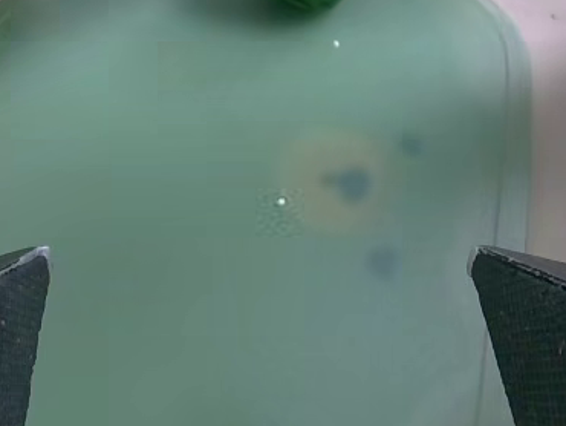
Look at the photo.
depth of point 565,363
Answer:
That's 3.1 in.
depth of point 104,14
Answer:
That's 9.5 in.
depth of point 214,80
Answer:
That's 8.8 in.
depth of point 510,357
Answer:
That's 3.7 in.
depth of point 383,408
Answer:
That's 6.0 in.
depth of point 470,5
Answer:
That's 11.2 in.
